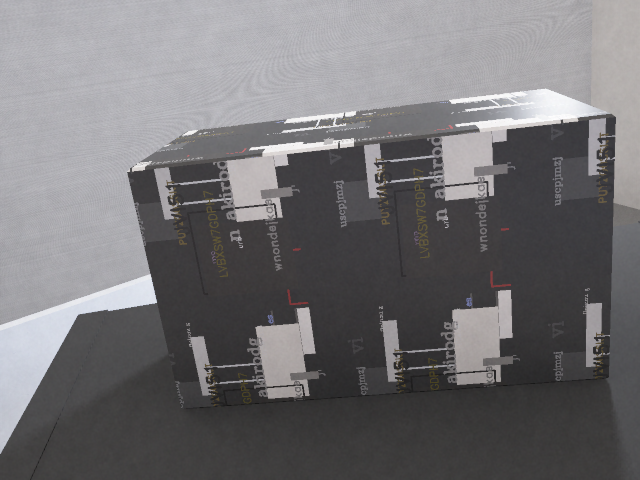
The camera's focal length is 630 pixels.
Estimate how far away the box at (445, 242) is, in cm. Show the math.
Real size ≈ 12.5 cm
Edges: (148, 264), (612, 231)
Size in the image = sqrt((612 - 148)^2 + (264 - 231)^2) = 465 px
Depth = focal length * real size / size in the image = 630 * 12.5 / 465 = 16.9 cm
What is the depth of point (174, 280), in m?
0.176
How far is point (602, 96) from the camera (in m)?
3.746
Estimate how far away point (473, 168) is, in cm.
16.0
